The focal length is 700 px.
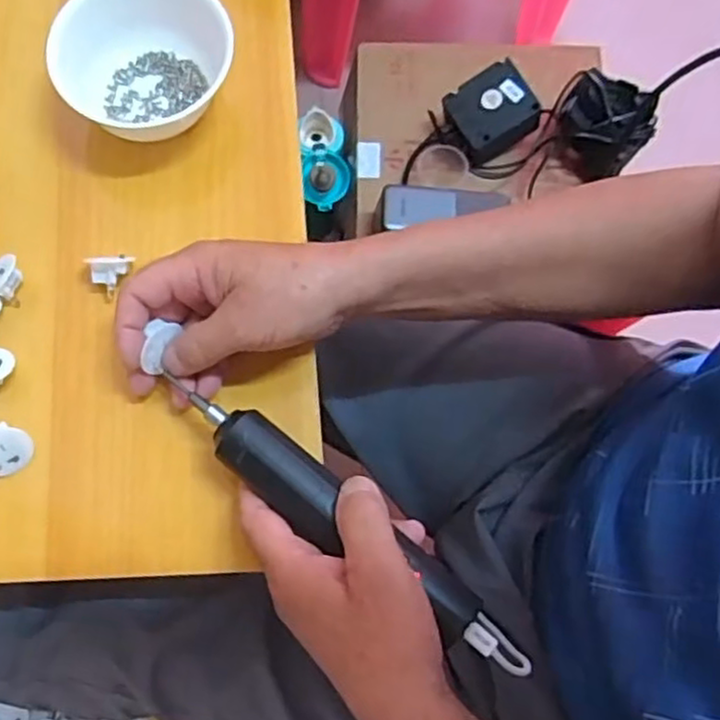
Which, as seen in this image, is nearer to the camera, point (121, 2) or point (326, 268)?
point (326, 268)

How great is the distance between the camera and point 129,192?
469mm

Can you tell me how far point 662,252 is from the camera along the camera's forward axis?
418 millimetres

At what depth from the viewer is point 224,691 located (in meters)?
0.45

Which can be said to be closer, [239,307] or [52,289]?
[239,307]

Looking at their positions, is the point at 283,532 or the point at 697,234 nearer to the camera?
the point at 283,532

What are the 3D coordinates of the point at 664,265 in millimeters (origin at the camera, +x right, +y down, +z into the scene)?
(163, -50, 424)

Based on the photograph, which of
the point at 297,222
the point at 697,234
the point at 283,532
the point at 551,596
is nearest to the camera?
the point at 283,532

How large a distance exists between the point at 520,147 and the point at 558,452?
1.447ft

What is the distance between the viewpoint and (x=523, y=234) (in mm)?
407

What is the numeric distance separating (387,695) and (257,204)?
33.0cm

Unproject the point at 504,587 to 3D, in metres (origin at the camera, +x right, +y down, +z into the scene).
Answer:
(0.093, 0.152, 0.477)

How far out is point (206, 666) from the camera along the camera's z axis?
45.0 centimetres

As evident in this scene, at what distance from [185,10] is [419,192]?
32.0cm

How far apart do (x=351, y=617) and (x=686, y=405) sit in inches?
7.81

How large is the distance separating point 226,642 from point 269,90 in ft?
1.24

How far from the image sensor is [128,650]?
1.460ft

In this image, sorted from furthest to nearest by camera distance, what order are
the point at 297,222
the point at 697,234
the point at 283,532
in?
the point at 297,222 > the point at 697,234 > the point at 283,532

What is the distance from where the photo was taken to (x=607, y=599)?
0.38 meters

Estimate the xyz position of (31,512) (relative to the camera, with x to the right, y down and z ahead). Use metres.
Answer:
(-0.196, 0.091, 0.390)

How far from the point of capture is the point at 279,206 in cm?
49.8

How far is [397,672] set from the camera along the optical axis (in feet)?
1.00

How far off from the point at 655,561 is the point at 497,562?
0.14 metres
